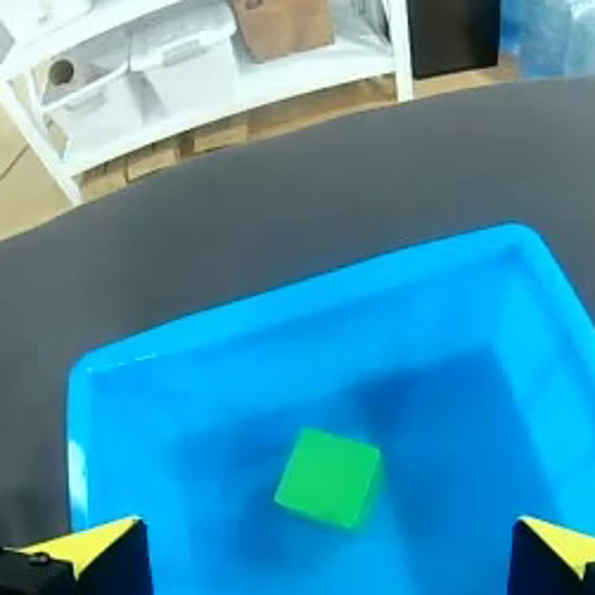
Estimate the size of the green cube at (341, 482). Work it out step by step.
True span ≈ 3.1 cm
Edges: (287, 464), (373, 493)
Span in the image = √((373 - 287)² + (493 - 464)²) = 91 px
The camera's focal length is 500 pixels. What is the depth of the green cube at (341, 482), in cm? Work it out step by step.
Distance = focal length · true span / span in the image = 500 · 3.1 / 91 = 17.0 cm
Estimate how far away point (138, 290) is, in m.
0.265
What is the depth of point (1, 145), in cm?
169.6
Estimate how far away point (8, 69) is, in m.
0.931
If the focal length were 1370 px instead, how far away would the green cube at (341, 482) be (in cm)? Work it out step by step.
Distance = focal length · true span / span in the image = 1370 · 3.1 / 91 = 46.7 cm
